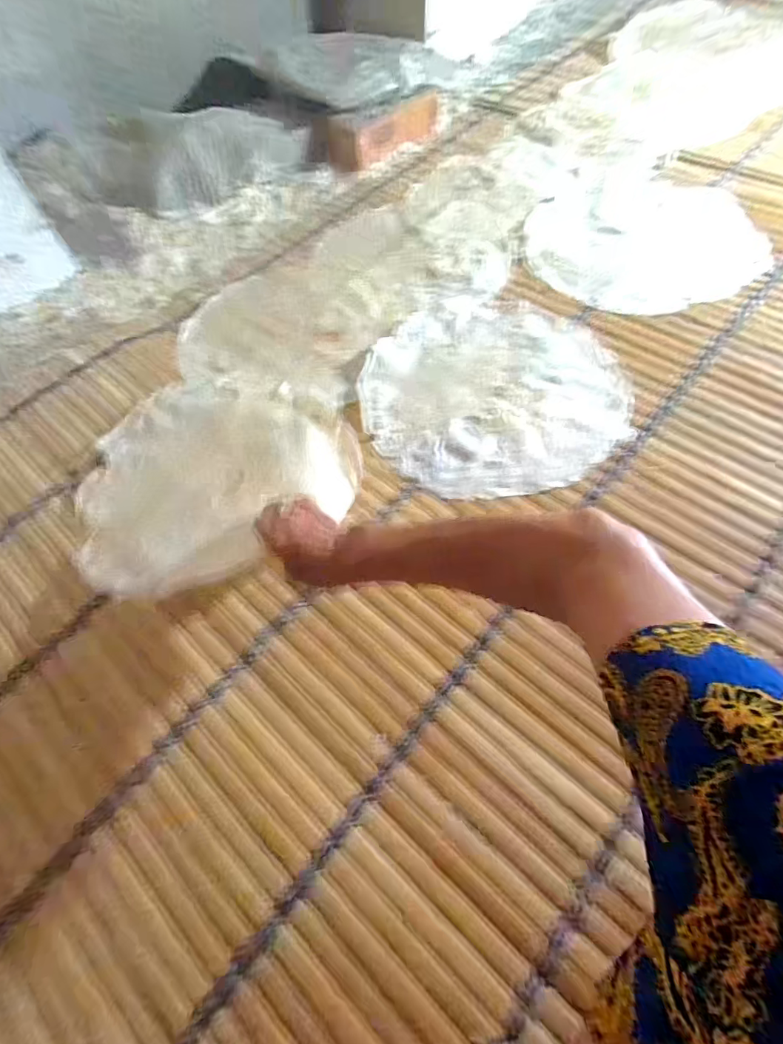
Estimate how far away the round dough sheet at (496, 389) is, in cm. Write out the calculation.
Edges: (357, 396), (633, 396)
Actual span ≈ 37.6 cm
Span in pixels = 633 - 357 = 276 px
Focal length ≈ 470 px
Distance from the camera = focal length * actual span / span in pixels = 470 * 37.6 / 276 = 64.0 cm
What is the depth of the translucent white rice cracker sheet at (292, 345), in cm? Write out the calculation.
Edges: (190, 317), (370, 347)
Actual span ≈ 28.5 cm
Span in pixels = sqrt((370 - 190)^2 + (347 - 317)^2) = 182 px
Distance from the camera = focal length * actual span / span in pixels = 470 * 28.5 / 182 = 73.6 cm
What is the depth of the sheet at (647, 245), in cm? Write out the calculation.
Edges: (537, 205), (758, 278)
Actual span ≈ 38.2 cm
Span in pixels = sqrt((758 - 537)^2 + (278 - 205)^2) = 233 px
Distance from the camera = focal length * actual span / span in pixels = 470 * 38.2 / 233 = 77.1 cm
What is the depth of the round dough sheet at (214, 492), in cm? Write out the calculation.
Edges: (77, 491), (358, 491)
Actual span ≈ 34.6 cm
Span in pixels = 358 - 77 = 281 px
Distance from the camera = focal length * actual span / span in pixels = 470 * 34.6 / 281 = 57.9 cm
